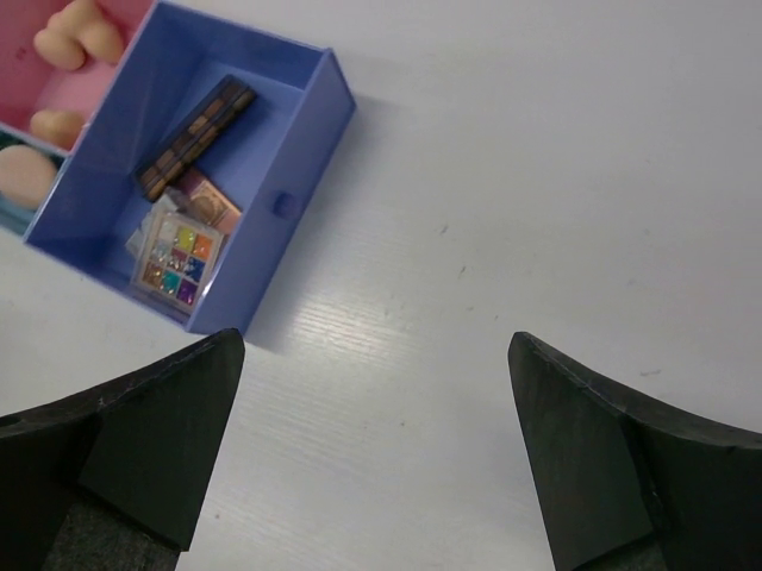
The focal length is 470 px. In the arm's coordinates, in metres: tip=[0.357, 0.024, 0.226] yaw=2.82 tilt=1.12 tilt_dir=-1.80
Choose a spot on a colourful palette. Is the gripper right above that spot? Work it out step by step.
Colourful palette: pixel (181, 249)
Where the gripper would land: (437, 372)
Offset right in the image ≈ -0.200 m
Offset up in the image ≈ 0.096 m
Image right, in the arm's axes = (cos(yaw), sin(yaw)) = (cos(2.82), sin(2.82)) = (-0.949, 0.316)
Image up, in the arm's axes = (-sin(yaw), cos(yaw)) = (-0.316, -0.949)
Move = offset right × image right + offset up × image up = -0.200 × (-0.949, 0.316) + 0.096 × (-0.316, -0.949) = (0.159, -0.154) m
Goal = tip + move = (0.357, 0.024) + (0.159, -0.154) = (0.516, -0.130) m
Distance to move = √(0.159² + (-0.154)²) = 0.221 m
Lined up (within 0.02 m)? 0.221 ≥ 0.02, so no
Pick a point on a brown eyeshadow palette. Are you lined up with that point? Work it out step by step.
Brown eyeshadow palette: pixel (231, 98)
Where the gripper would land: (437, 372)
Offset right in the image ≈ -0.168 m
Offset up in the image ≈ 0.229 m
Image right, in the arm's axes = (cos(yaw), sin(yaw)) = (cos(2.82), sin(2.82)) = (-0.949, 0.316)
Image up, in the arm's axes = (-sin(yaw), cos(yaw)) = (-0.316, -0.949)
Move = offset right × image right + offset up × image up = -0.168 × (-0.949, 0.316) + 0.229 × (-0.316, -0.949) = (0.087, -0.270) m
Goal = tip + move = (0.357, 0.024) + (0.087, -0.270) = (0.444, -0.246) m
Distance to move = √(0.087² + (-0.270)²) = 0.284 m
Lined up (within 0.02 m)? 0.284 ≥ 0.02, so no
